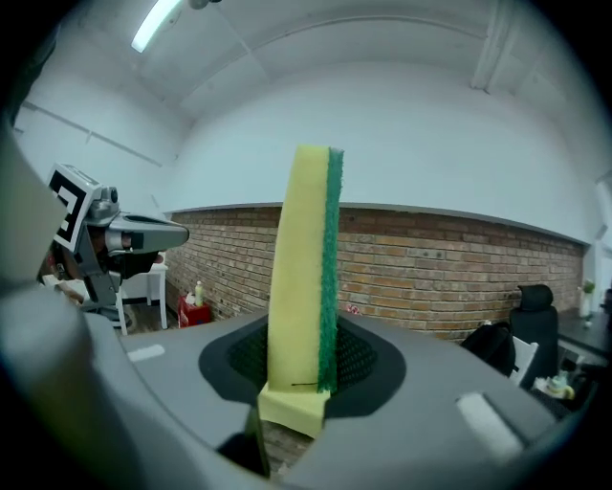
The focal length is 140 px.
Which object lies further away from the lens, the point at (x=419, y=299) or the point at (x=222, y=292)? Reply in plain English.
The point at (x=222, y=292) is the farther one.

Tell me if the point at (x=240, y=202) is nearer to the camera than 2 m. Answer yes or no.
yes

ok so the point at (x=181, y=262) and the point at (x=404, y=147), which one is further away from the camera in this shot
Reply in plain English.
That would be the point at (x=181, y=262).

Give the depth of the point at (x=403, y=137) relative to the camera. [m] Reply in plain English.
The camera is 0.664 m from the point at (x=403, y=137).

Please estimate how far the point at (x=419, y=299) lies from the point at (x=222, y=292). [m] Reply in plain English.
Just about 1.462 m.

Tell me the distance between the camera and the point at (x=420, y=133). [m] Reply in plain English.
0.627 m, roughly.

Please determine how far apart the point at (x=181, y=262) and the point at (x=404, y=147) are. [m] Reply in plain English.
About 2.384 m apart.

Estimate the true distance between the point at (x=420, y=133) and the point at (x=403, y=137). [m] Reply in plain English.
Close to 0.127 m.

